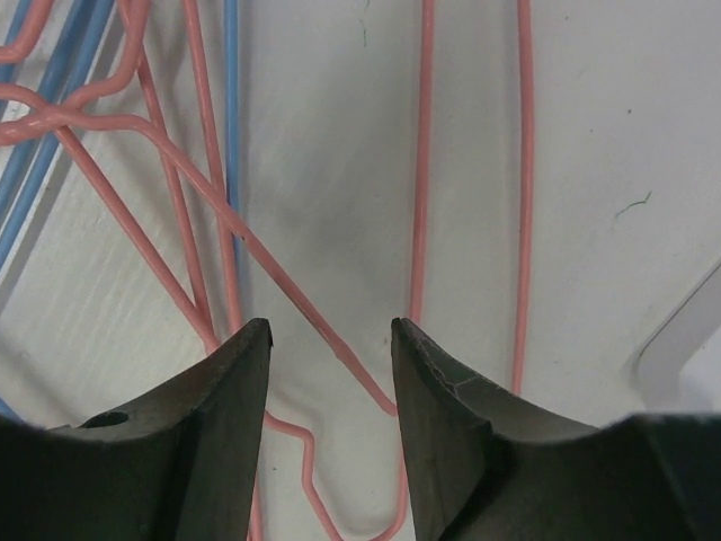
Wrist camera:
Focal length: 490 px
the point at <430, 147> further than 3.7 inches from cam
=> Yep.
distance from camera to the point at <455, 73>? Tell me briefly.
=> It's about 6.5 inches away.
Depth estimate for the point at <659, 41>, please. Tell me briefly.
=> Estimated at 7.1 inches.
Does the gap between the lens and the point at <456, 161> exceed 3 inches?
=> Yep.
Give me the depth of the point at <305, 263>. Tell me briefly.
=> Maybe 6.8 inches.
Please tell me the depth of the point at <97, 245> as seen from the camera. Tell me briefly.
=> I'd say 6.0 inches.
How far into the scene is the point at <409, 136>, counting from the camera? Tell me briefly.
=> Its depth is about 6.6 inches.
